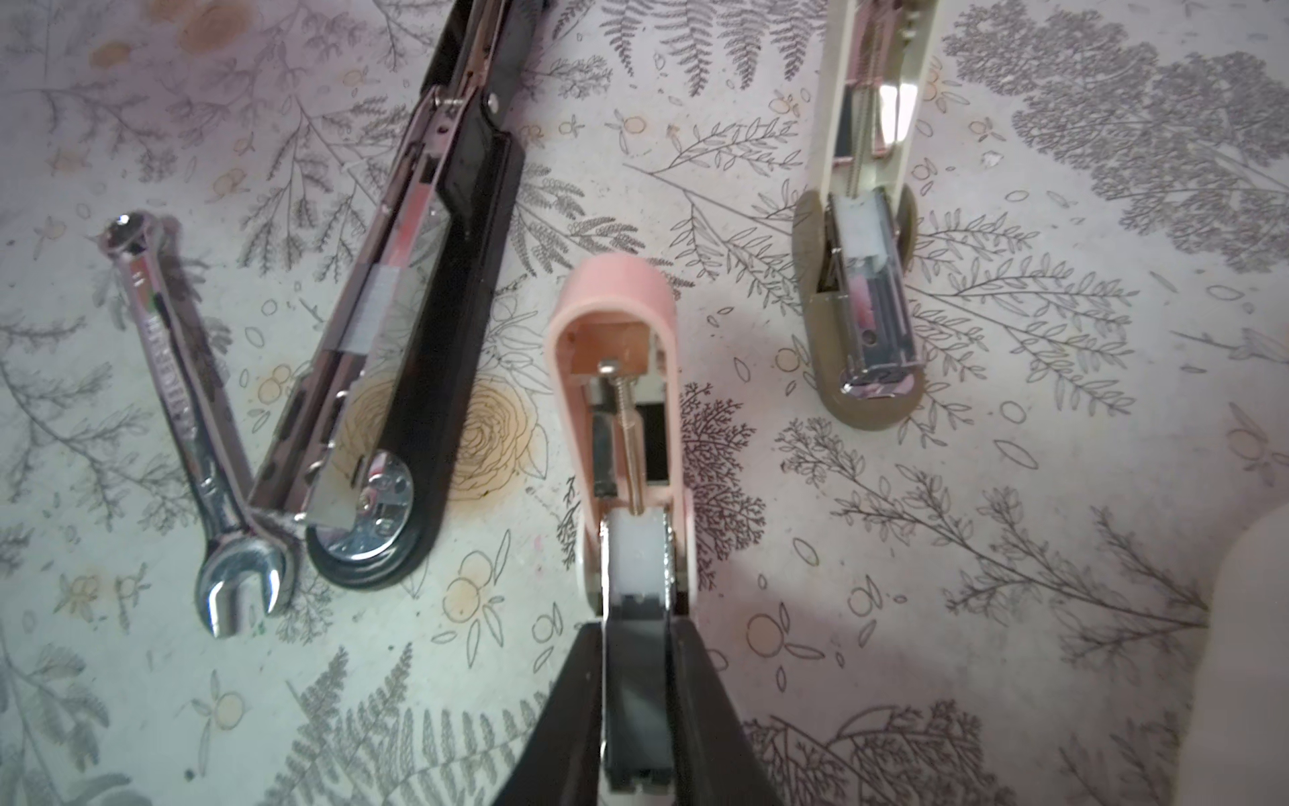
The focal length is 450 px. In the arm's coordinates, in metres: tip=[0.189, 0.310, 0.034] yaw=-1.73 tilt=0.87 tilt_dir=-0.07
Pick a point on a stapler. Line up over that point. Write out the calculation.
Stapler: at (856, 211)
Spot straight below the gripper: (642, 638)
Offset right in the picture ≈ 0.063 m
Offset up in the picture ≈ 0.101 m
Picture right, in the arm's axes = (cos(yaw), sin(yaw)) = (cos(-1.73), sin(-1.73)) = (-0.159, -0.987)
Picture up, in the arm's axes = (-sin(yaw), cos(yaw)) = (0.987, -0.159)
Move = offset right · picture right + offset up · picture up = 0.063 · (-0.159, -0.987) + 0.101 · (0.987, -0.159) = (0.090, -0.078) m
New position = tip + move = (0.189, 0.310) + (0.090, -0.078) = (0.279, 0.232) m
Length of the move = √(0.090² + (-0.078)²) = 0.119 m
Already lined up (within 0.02 m)? 0.119 ≥ 0.02, so no
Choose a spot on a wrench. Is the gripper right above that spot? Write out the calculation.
Wrench: at (248, 549)
Spot straight below the gripper: (642, 638)
Offset right in the picture ≈ -0.114 m
Offset up in the picture ≈ 0.021 m
Picture right, in the arm's axes = (cos(yaw), sin(yaw)) = (cos(-1.73), sin(-1.73)) = (-0.159, -0.987)
Picture up, in the arm's axes = (-sin(yaw), cos(yaw)) = (0.987, -0.159)
Move = offset right · picture right + offset up · picture up = -0.114 · (-0.159, -0.987) + 0.021 · (0.987, -0.159) = (0.039, 0.109) m
New position = tip + move = (0.189, 0.310) + (0.039, 0.109) = (0.228, 0.419) m
Length of the move = √(0.039² + 0.109²) = 0.116 m
Lined up (within 0.02 m)? 0.116 ≥ 0.02, so no
